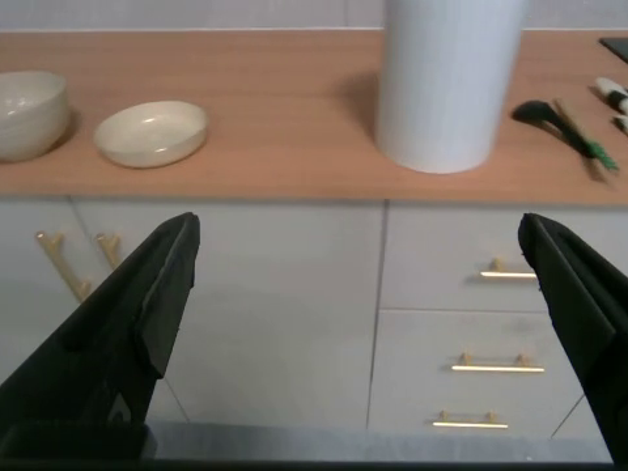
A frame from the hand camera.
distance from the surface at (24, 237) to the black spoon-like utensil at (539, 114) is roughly 69.2 centimetres
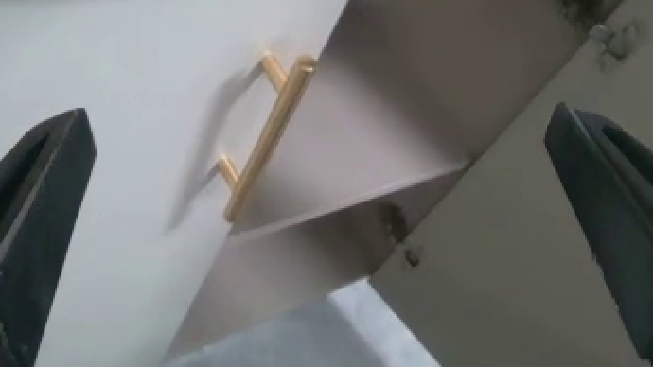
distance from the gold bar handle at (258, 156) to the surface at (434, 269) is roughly 55.5 centimetres
